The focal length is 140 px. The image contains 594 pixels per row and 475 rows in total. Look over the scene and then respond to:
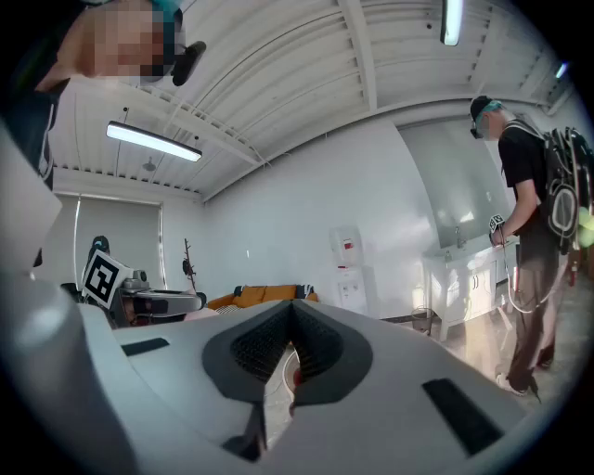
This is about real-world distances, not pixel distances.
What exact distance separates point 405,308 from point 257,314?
1.988m

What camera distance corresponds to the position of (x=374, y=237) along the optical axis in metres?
1.526

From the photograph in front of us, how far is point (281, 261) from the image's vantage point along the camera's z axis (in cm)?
211.6

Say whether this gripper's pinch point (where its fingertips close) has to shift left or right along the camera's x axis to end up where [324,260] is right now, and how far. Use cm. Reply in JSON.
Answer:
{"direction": "right", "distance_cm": 39.1}

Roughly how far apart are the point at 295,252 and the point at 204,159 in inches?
85.86

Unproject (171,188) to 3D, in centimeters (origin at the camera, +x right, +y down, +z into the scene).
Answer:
(-269.1, -93.8, 238.3)

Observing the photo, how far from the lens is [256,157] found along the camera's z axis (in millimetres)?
2149

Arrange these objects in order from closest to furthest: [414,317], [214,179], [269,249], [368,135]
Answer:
[414,317] → [368,135] → [269,249] → [214,179]

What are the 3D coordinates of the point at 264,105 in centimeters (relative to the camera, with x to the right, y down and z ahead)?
(-36.6, -154.0, 133.6)

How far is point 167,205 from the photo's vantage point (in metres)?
2.401

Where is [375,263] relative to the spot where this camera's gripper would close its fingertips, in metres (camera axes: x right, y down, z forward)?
(0.956, 0.315, 1.398)

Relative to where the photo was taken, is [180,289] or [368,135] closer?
[368,135]

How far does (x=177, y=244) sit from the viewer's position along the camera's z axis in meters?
2.453

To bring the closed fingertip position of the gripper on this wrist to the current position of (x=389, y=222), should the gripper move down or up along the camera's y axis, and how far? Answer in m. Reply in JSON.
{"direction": "up", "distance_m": 0.167}

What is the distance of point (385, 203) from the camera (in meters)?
1.477

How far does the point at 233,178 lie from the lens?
251.3 centimetres

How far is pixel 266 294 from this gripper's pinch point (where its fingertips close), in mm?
2092

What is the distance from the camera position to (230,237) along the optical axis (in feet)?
8.937

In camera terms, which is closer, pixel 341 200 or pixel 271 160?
pixel 341 200

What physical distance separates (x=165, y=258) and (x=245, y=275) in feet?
5.649

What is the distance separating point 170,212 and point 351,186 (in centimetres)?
351.9

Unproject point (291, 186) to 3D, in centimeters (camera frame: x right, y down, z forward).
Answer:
(-5.1, -69.2, 209.1)

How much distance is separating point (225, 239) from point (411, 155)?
3.464 meters

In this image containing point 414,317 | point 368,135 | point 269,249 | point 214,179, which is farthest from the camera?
point 214,179

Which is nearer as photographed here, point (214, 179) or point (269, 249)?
point (269, 249)

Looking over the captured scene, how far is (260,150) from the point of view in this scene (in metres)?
2.157

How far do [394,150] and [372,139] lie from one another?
1.100 ft
